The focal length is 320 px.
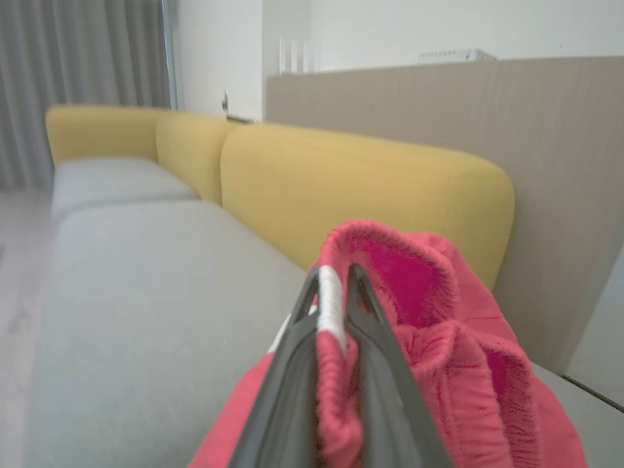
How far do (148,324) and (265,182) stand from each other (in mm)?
642

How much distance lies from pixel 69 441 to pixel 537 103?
39.33 inches

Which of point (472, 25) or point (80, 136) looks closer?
point (472, 25)

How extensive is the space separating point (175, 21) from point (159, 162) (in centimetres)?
128.7

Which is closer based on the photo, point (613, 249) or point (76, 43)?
point (613, 249)

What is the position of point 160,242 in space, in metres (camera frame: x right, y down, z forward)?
(-0.412, 0.024, 0.898)

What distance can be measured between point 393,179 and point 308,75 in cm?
90.4

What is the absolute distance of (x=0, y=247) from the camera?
1.626m

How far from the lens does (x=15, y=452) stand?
2.200 ft

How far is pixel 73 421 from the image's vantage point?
0.397 metres

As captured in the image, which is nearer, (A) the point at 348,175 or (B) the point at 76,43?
(A) the point at 348,175

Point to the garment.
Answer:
(440,364)

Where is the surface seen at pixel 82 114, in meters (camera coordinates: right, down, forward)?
(-1.499, -0.779, 2.171)

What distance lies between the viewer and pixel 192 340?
0.526 m

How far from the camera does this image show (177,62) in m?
2.777

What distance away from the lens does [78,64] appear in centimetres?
268.6

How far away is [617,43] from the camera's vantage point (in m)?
0.714

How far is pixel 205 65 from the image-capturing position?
2.256 m

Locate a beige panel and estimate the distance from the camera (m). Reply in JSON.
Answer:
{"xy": [505, 130], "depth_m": 0.731}
